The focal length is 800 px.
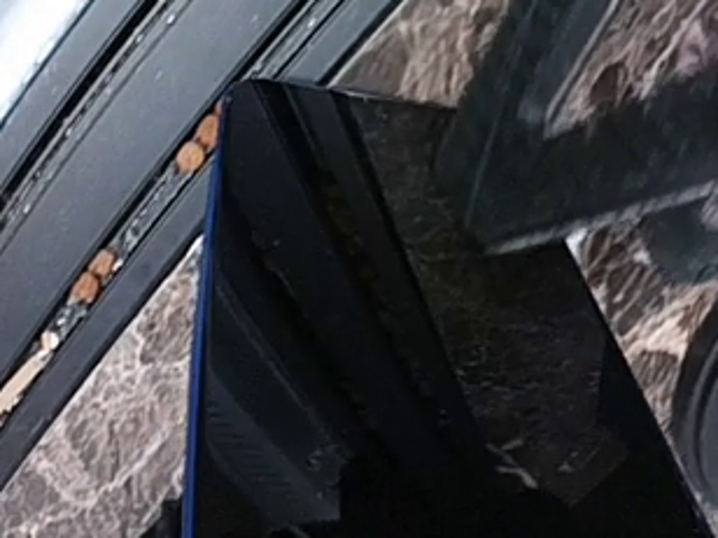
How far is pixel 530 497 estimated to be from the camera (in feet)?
0.312

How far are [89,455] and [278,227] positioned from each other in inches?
5.23

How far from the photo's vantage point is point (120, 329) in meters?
0.217

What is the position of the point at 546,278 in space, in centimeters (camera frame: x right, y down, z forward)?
(3.0, 0.2, 12.6)

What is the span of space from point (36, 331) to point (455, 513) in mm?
160

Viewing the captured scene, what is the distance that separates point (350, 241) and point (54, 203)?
0.106m

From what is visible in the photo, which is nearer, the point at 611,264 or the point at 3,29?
the point at 3,29

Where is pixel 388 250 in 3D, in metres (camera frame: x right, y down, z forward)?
(0.005, -0.003, 0.132)

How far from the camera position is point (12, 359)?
8.61 inches

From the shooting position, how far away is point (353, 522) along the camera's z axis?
92mm

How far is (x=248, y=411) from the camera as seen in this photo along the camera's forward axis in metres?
0.103

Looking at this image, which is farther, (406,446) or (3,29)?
(3,29)

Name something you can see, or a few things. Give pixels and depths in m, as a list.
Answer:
- phone [451, 462]: 0.098 m

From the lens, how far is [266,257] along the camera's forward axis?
0.129 metres

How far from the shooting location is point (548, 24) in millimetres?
93

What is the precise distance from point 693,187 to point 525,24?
0.101 feet

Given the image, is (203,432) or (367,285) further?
(367,285)

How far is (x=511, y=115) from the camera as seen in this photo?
98mm
